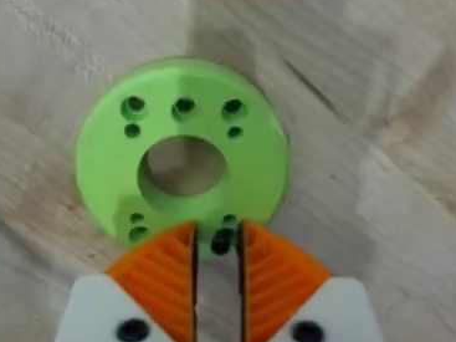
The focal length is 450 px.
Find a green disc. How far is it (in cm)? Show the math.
Location: (260, 143)
Edge pixels: (77, 140), (287, 170)
Apparent span = √((287 - 77)² + (170 - 140)²) = 212 px
Physical span ≈ 8.5 cm
Distance from the camera = focal length · physical span / apparent span = 450 · 8.5 / 212 = 18.0 cm
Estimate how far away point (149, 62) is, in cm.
17.9
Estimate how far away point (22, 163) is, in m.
0.203
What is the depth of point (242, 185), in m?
0.188
